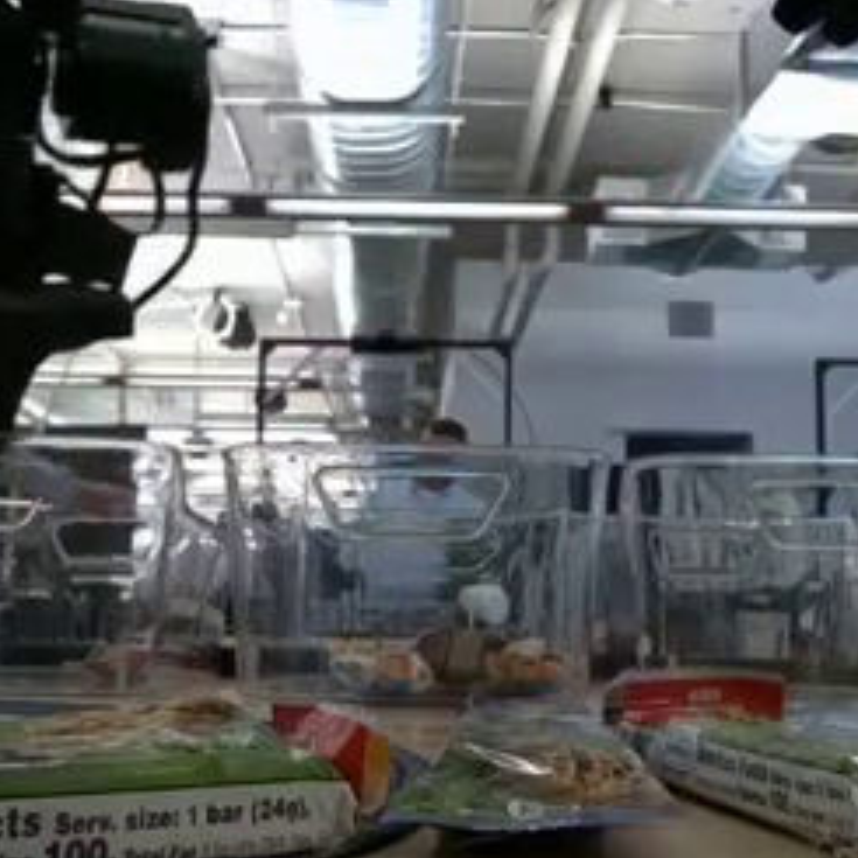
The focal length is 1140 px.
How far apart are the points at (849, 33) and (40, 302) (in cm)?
32.0
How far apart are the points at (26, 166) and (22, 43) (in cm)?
5.2
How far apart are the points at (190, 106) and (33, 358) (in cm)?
14.0
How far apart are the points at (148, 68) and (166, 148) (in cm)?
4.0
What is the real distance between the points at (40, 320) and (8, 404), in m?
0.092
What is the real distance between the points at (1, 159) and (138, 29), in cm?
8.8
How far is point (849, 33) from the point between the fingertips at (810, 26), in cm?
2.6
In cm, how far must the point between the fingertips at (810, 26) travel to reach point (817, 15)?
3.3
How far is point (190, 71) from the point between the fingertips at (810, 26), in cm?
28.2
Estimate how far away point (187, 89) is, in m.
0.529
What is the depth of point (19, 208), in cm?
52.1
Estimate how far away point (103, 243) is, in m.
0.566
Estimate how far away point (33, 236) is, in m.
0.537
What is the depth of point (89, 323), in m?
0.488
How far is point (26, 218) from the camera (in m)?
0.527
